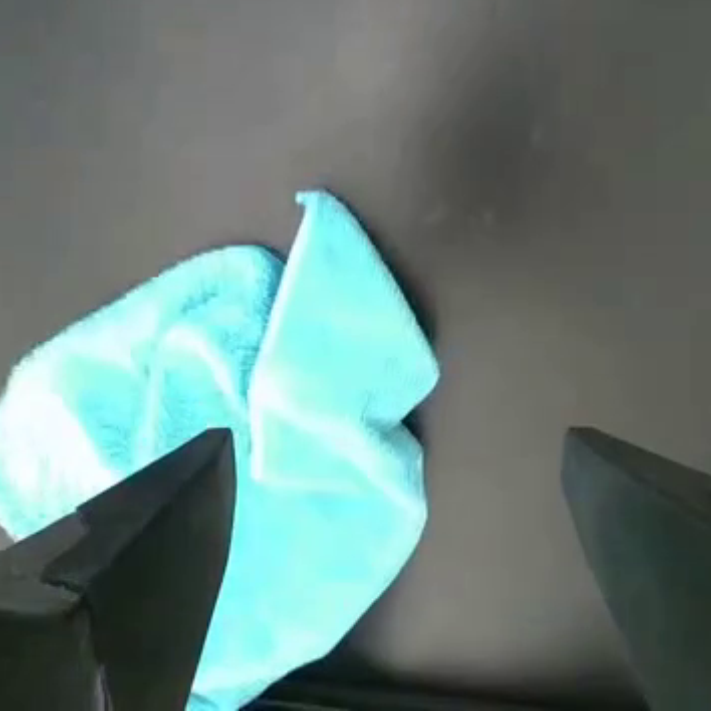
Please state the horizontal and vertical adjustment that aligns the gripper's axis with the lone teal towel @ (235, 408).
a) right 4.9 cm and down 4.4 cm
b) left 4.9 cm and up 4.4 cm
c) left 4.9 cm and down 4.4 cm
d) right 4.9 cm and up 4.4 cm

c

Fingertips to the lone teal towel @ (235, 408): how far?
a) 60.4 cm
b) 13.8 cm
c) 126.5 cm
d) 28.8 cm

b

